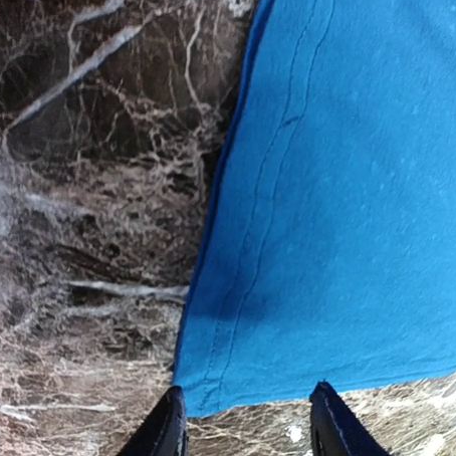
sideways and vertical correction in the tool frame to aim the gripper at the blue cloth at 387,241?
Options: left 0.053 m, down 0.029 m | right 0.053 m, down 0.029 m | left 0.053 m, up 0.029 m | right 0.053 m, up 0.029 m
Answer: right 0.053 m, up 0.029 m
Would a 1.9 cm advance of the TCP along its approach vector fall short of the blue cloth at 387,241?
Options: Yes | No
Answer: Yes
